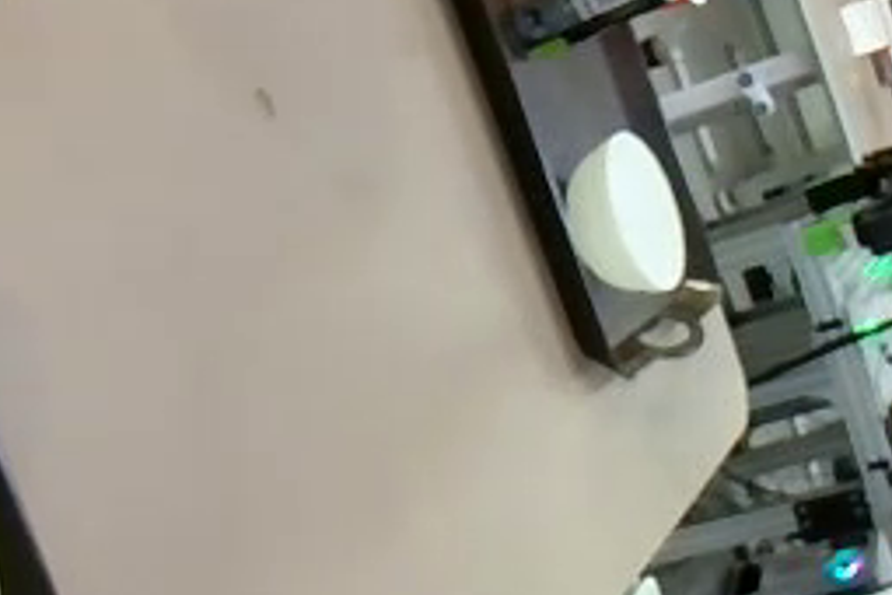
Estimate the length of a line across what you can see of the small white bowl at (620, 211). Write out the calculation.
Actual size ≈ 11.3 cm
Edge pixels: (599, 145), (648, 291)
Size in the image = √((648 − 599)² + (291 − 145)²) = 154 px
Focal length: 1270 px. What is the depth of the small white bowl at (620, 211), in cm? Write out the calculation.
Depth = focal length × actual size ÷ size in the image = 1270 × 11.3 ÷ 154 = 93.2 cm
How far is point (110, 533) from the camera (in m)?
0.47
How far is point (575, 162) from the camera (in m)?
0.90
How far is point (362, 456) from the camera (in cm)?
62.9
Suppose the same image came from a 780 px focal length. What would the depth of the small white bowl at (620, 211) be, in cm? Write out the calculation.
Depth = focal length × actual size ÷ size in the image = 780 × 11.3 ÷ 154 = 57.2 cm
